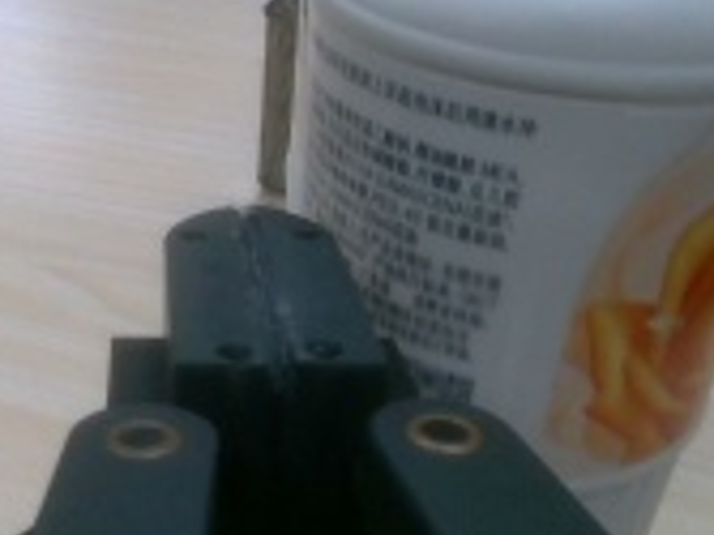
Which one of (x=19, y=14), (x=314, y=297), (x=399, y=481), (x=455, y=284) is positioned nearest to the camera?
(x=399, y=481)

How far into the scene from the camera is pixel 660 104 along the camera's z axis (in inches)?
4.26

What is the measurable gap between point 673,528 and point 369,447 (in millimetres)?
220

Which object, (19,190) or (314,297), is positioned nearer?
(314,297)

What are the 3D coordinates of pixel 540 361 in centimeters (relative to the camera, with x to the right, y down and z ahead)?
(2.2, 1.1, 12.2)

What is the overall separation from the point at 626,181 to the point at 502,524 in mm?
58

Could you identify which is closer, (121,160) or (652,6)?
(652,6)

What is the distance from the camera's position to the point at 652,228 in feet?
0.388

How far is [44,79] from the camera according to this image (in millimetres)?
468

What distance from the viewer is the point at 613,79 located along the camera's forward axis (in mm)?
106

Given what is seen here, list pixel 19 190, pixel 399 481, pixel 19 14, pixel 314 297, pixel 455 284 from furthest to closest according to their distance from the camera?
pixel 19 14 > pixel 19 190 > pixel 455 284 > pixel 314 297 > pixel 399 481

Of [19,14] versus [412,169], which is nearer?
[412,169]

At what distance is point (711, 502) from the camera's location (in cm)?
28.2

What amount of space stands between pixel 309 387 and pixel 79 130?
0.376 meters

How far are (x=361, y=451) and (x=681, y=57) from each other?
0.057m

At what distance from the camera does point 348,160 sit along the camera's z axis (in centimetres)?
10.1

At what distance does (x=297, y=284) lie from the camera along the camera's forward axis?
0.093 m

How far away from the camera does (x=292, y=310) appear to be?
89mm

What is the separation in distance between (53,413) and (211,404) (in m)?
0.212

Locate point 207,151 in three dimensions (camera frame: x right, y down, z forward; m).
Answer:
(-0.068, -0.053, 0.418)

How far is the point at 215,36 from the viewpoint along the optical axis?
0.536 metres

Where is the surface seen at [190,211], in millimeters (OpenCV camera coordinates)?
(-69, -23, 376)
